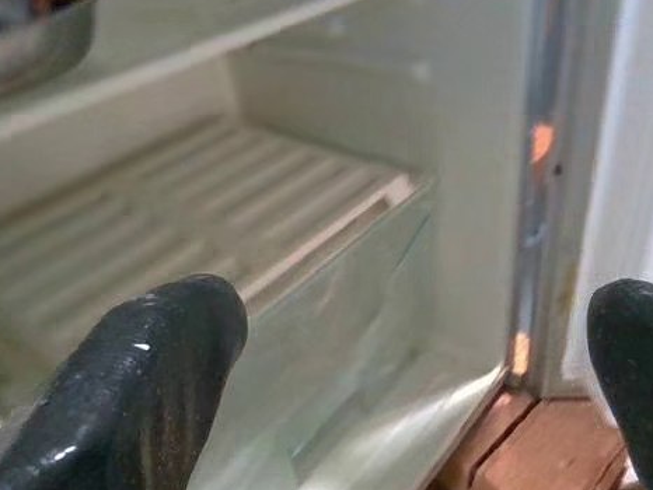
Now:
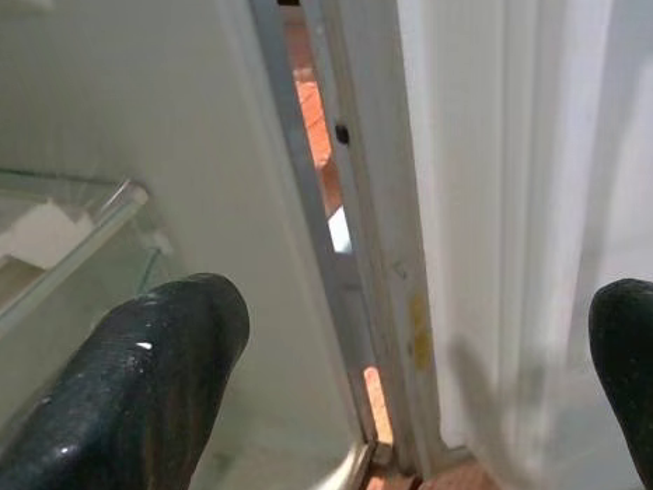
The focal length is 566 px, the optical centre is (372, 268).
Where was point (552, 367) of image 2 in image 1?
hidden
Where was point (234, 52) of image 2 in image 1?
[514, 122]
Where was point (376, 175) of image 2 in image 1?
[569, 195]
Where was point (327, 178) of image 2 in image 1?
[539, 191]
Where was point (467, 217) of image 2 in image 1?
[613, 226]
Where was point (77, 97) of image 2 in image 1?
[421, 125]
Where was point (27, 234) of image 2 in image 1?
[392, 189]
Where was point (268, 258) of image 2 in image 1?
[491, 228]
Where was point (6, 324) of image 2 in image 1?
[372, 229]
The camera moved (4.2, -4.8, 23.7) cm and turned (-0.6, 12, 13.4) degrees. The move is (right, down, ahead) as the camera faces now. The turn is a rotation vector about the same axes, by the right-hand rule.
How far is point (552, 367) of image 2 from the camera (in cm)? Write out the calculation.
Match in image 1: hidden, so can't triangulate
Depth by eye: about 22.0 cm
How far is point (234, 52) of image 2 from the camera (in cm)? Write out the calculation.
Match in image 1: (514, 122)
Lens distortion: small
Corrected for the turn = (514, 122) rotated by (0.6, -12, -13.4) degrees = (357, 104)
Parallax in x = 357 - 234 = 123 px
Pixels from centre = 357 - 372 = -15 px
Depth = (focal length * move right - pixels from centre * move ahead) / parallax = (566 * 4.2 - (-15) * 23.7) / 123 = (2377.2 - (-355.5)) / 123 = 2732.7 / 123 = 22.2 cm
